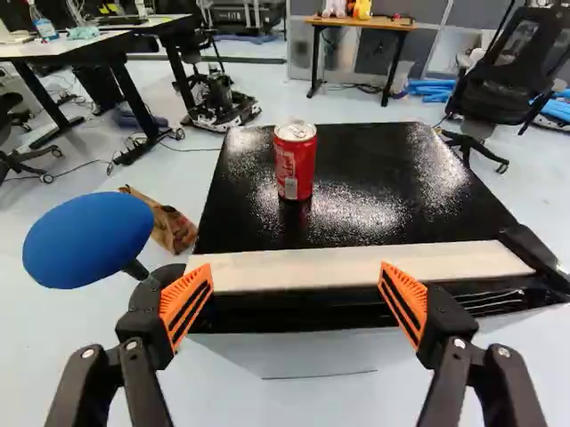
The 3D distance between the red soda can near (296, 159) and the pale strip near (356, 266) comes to 15.5cm.
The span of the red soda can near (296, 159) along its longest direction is 11.0cm.
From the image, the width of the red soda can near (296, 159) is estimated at 5.6cm.
